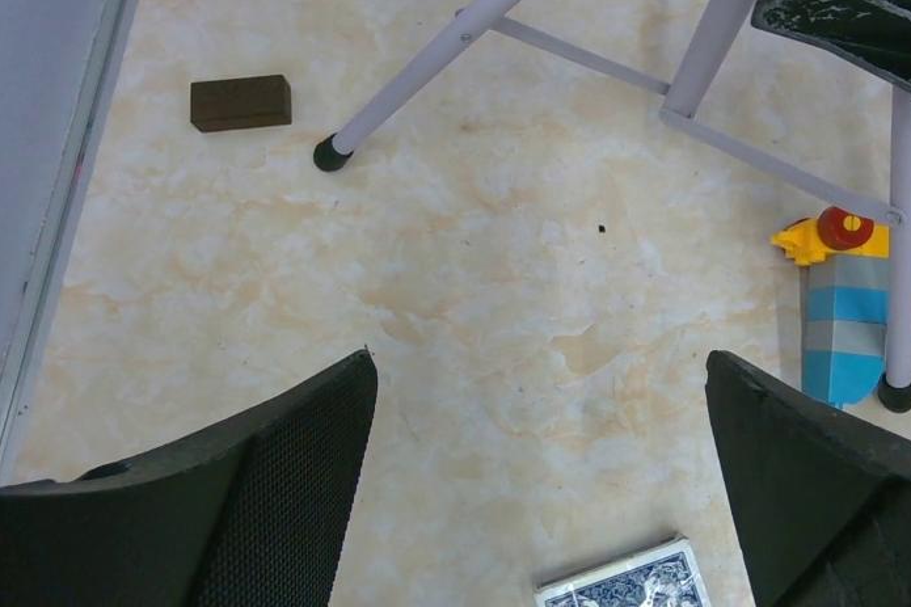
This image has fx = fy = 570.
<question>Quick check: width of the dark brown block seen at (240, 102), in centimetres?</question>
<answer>about 3.1 cm</answer>
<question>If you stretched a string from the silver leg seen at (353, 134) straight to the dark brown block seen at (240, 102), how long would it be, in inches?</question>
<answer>about 3.4 in</answer>
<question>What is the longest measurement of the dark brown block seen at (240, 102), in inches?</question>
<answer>about 2.5 in</answer>
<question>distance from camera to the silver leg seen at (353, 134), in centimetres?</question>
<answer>about 34.6 cm</answer>
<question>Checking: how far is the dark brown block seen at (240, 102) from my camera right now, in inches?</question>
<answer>about 14.4 in</answer>
